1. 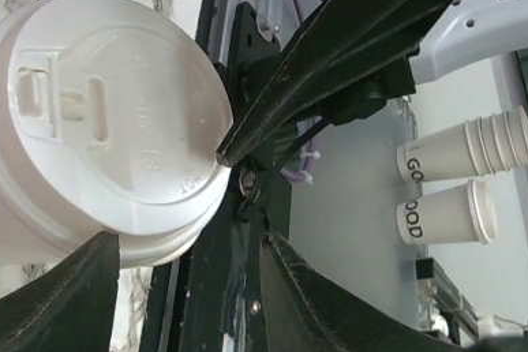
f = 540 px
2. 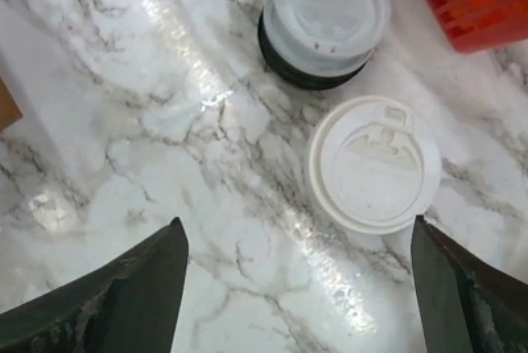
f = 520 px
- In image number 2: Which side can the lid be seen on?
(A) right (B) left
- A
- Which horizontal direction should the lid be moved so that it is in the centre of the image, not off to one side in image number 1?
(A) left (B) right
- B
